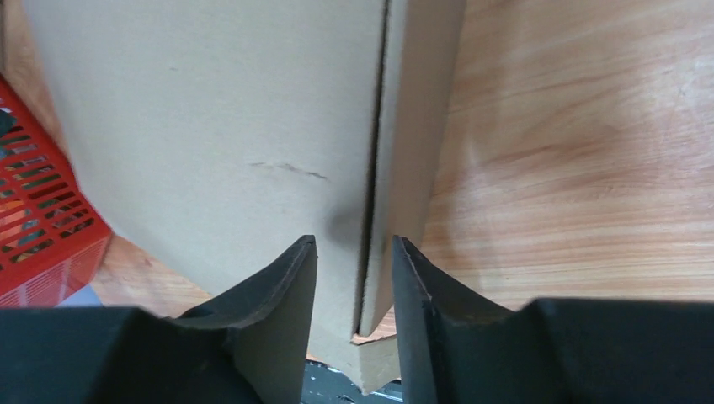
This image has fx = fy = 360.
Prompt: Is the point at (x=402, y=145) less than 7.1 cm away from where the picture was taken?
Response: No

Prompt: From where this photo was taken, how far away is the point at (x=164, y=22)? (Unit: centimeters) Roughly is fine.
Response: 16 cm

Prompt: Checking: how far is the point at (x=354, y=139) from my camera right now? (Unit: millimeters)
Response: 133 mm

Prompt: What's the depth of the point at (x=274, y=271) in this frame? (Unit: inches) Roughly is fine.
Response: 4 in

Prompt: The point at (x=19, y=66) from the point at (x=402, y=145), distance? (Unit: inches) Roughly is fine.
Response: 21 in

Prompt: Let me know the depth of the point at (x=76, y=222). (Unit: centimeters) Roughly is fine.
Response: 44 cm

